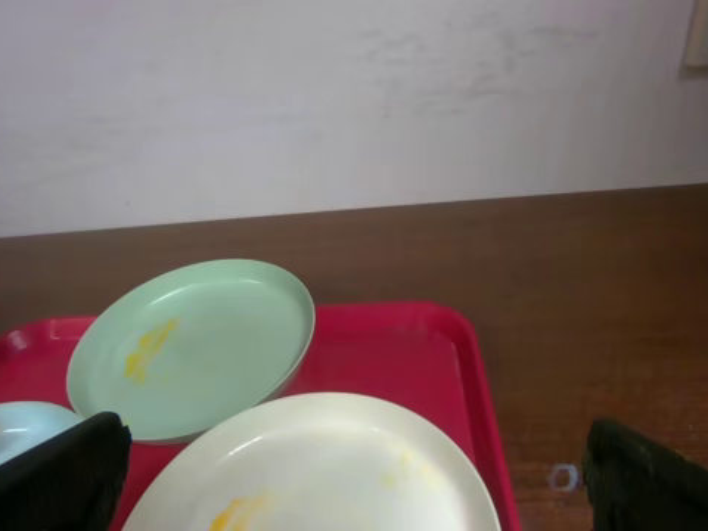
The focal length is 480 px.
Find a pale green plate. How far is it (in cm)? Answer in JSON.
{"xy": [191, 351], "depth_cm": 39.0}
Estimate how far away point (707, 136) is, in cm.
55.9
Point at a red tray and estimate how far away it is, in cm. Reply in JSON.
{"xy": [394, 353], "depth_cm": 37.1}
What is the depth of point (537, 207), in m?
0.575
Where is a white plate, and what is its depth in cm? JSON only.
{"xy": [325, 462], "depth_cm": 28.2}
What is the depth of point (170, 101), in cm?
57.0
